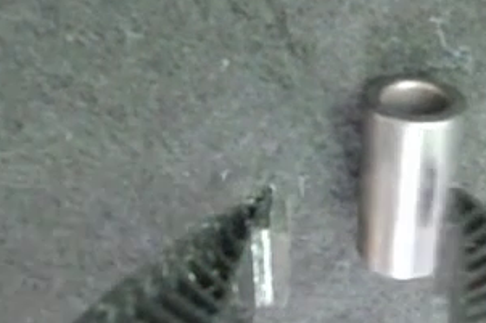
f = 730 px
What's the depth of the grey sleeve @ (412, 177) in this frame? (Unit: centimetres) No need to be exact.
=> Roughly 13 cm from the viewpoint.
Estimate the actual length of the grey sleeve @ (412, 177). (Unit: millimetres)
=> That's around 40 mm.
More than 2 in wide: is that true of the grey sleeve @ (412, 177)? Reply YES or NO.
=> NO
